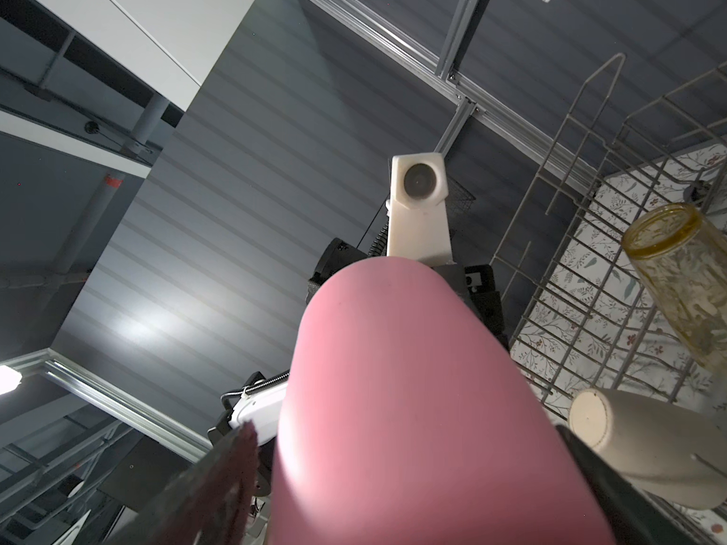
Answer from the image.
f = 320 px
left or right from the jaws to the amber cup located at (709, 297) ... Right.
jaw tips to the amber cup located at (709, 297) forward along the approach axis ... 160 millimeters.
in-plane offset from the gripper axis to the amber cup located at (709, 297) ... Right: 249 millimeters, down: 53 millimeters.
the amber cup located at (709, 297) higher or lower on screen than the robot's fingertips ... Higher.
